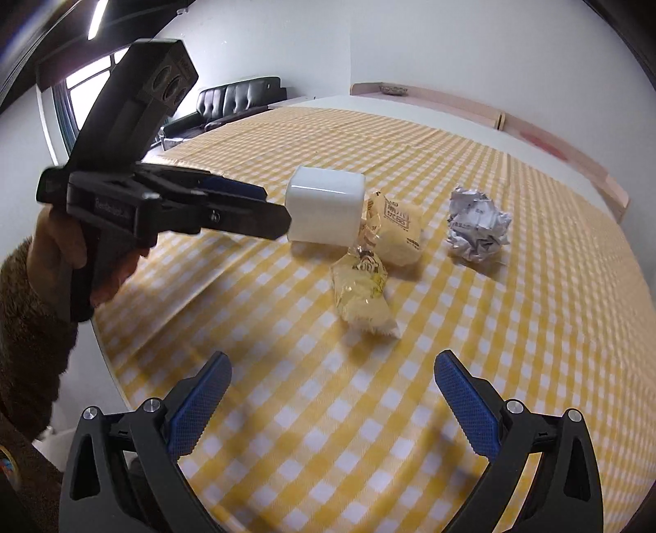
3D dist pixel (520,395) to pixel (245,265)	25 cm
lens-to-pixel (301,82) distance	180 cm
camera range gap pixel (488,139) over pixel (380,298)	43 cm
